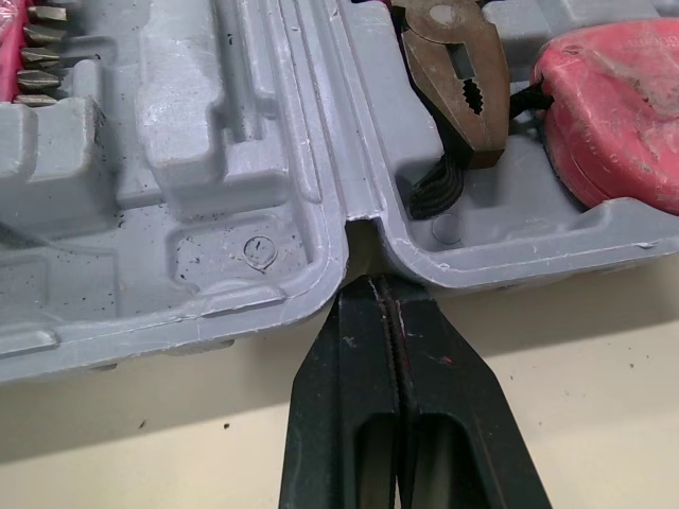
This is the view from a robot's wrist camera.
Checking the surface at (501, 411) against the red tape measure at (616, 116), the one with less depth is the surface at (501, 411).
Relative to the camera, the surface at (272, 225) sits at a depth of 10.9 cm.
In camera coordinates, the surface at (608, 445) has a depth of 9.7 cm.
The surface at (254, 237) appears at a camera distance of 10.8 cm.
